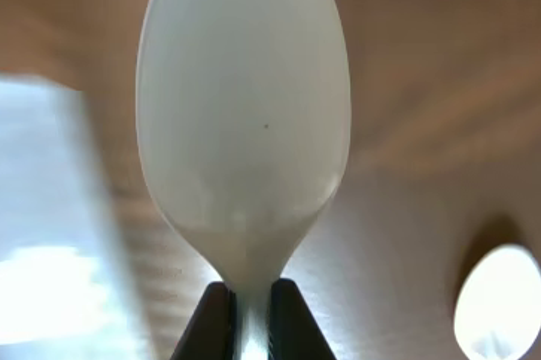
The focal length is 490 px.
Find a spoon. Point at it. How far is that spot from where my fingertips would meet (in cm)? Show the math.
Where the fingertips would meet: pixel (240, 319), depth ≈ 9.5 cm
Spoon: pixel (502, 298), depth ≈ 23.2 cm
Ahead = object depth − fingertip depth = 23.2 − 9.5 = 13.7 cm
Right of the fingertips ≈ 12.7 cm
Down from the fingertips ≈ 4.1 cm
Straight-line distance = √(ahead² + right² + down²) = √(13.7² + 12.7² + 4.1²) = 19.1 cm
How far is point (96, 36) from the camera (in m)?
0.244
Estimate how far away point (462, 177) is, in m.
0.231
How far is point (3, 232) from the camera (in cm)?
26.0
